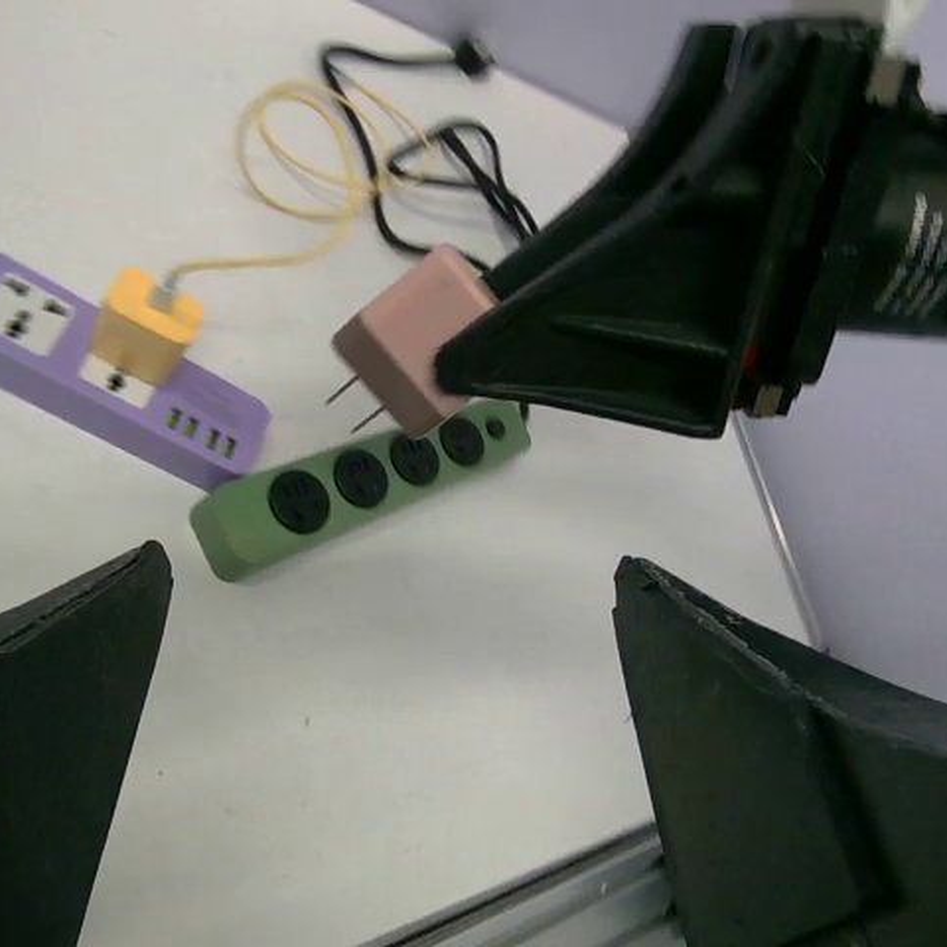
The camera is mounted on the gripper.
<question>How far apart are the fingertips and the plug at (150, 324)?
(A) 25.0 centimetres
(B) 13.4 centimetres</question>
<answer>(A)</answer>
